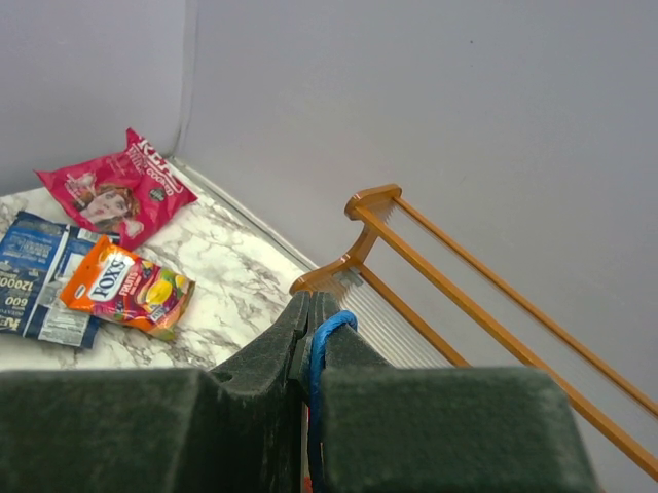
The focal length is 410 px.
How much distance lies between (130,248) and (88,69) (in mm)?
334

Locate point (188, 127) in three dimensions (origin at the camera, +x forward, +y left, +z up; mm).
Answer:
(940, 332, 281)

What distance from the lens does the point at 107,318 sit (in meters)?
0.56

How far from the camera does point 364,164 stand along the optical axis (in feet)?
2.34

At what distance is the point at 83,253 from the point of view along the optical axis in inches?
23.67

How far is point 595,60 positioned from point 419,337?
0.41 meters

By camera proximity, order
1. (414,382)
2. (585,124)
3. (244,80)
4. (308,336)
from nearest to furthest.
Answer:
1. (414,382)
2. (308,336)
3. (585,124)
4. (244,80)

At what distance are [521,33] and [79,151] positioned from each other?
0.80 meters

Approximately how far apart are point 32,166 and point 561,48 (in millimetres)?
877

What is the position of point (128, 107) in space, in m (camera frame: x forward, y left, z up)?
(0.821, 0.415, 0.289)

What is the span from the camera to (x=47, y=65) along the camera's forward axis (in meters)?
0.66

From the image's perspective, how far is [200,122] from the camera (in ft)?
2.99

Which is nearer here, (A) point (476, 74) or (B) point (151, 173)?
(A) point (476, 74)

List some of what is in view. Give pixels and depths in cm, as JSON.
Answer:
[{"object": "handle", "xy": [318, 347], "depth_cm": 9.0}]

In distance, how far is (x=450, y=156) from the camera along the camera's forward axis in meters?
0.62

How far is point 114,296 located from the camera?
58.0 centimetres

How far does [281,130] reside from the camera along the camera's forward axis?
31.11 inches

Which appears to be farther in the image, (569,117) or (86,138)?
(86,138)
